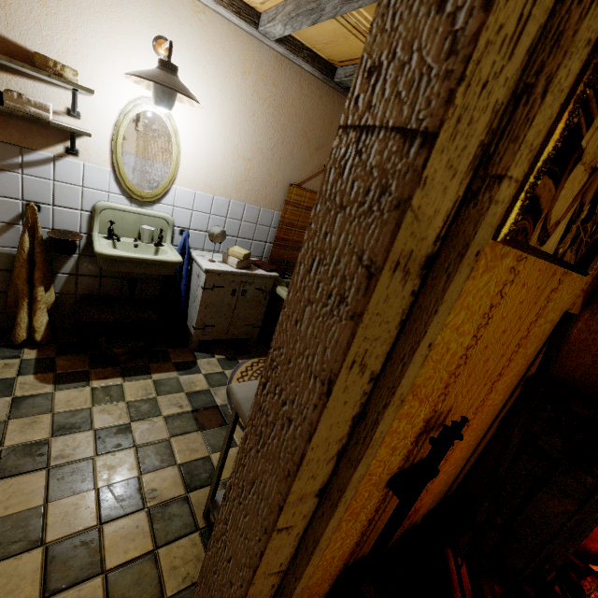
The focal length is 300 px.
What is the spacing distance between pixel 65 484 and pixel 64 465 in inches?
4.7

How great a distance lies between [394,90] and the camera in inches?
18.9

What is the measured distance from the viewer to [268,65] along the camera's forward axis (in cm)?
266

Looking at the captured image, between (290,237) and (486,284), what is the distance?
295 cm

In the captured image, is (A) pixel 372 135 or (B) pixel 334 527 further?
(B) pixel 334 527

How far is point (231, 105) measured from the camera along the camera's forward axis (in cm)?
264

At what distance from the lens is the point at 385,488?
1.09 metres

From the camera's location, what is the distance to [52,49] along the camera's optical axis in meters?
1.94

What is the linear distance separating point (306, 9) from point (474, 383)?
2.40 m

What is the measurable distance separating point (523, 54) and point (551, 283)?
0.93 meters

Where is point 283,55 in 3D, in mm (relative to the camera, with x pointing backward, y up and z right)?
(-2689, 2189, -139)

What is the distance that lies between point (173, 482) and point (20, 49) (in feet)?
9.27

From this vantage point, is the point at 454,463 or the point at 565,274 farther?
the point at 454,463

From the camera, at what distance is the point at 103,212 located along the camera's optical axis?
2451 mm

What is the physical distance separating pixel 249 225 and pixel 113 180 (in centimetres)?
128

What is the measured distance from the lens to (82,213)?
2406mm

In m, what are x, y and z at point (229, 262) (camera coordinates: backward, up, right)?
(-2.91, 0.36, -0.68)

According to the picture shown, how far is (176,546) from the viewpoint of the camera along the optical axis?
148cm

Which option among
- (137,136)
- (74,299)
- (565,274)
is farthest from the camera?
(74,299)

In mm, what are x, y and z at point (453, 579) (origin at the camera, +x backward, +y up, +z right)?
(-1430, -1343, 739)

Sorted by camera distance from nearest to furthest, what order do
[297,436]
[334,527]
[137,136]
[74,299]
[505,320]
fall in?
[297,436]
[334,527]
[505,320]
[137,136]
[74,299]

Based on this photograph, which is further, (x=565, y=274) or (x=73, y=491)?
(x=73, y=491)

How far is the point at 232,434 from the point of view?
144cm
